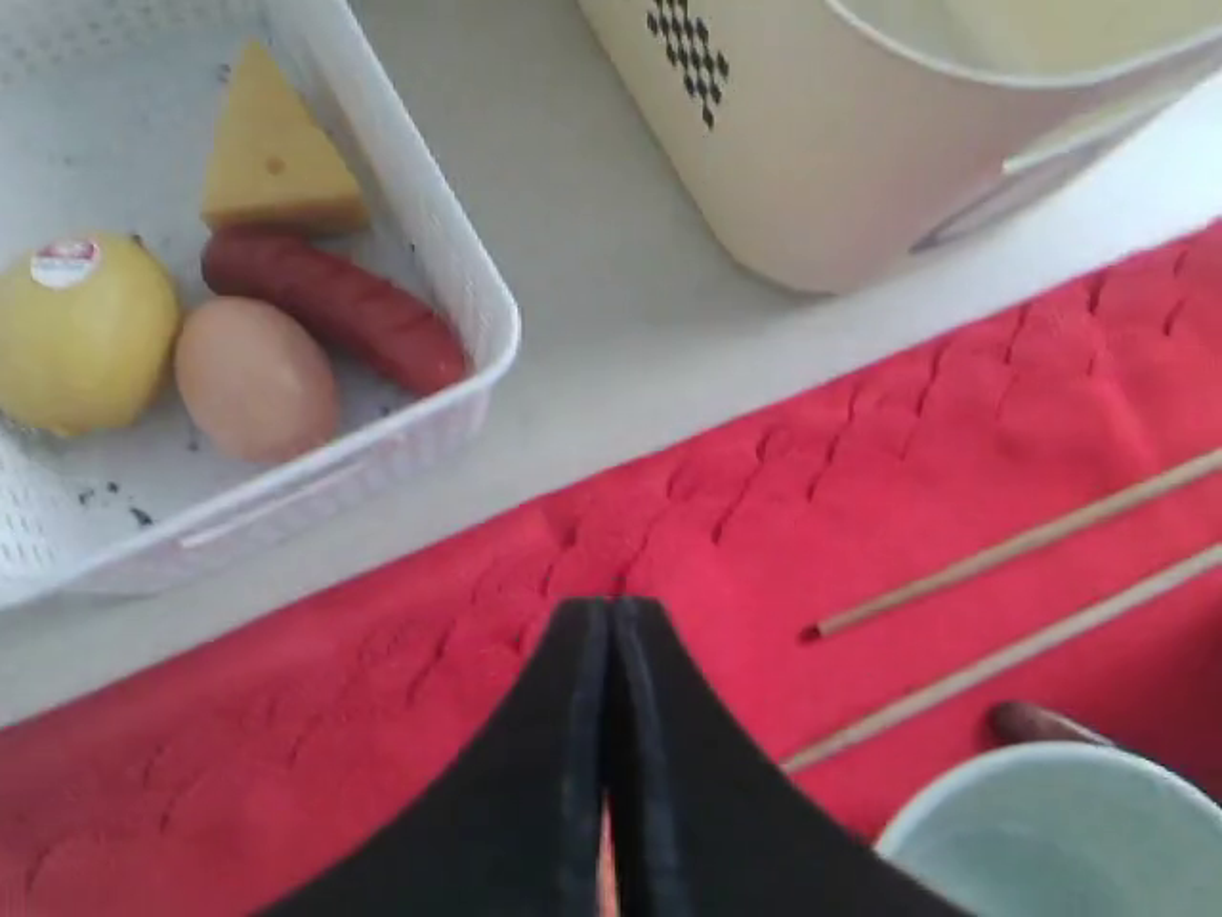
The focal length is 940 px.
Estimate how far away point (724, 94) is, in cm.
27.2
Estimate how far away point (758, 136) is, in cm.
26.8
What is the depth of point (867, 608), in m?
0.307
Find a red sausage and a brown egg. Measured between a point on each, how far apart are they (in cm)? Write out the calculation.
Red sausage: at (346, 306), depth ~ 28.6 cm
Brown egg: at (256, 381), depth ~ 27.3 cm
Gap in the image plane ~ 3.2 cm
Depth gap = 28.6 - 27.3 = 1.3 cm
Straight-line distance = sqrt(gap in the image plane**2 + depth gap**2) = sqrt(3.2**2 + 1.3**2) = 3.5 cm
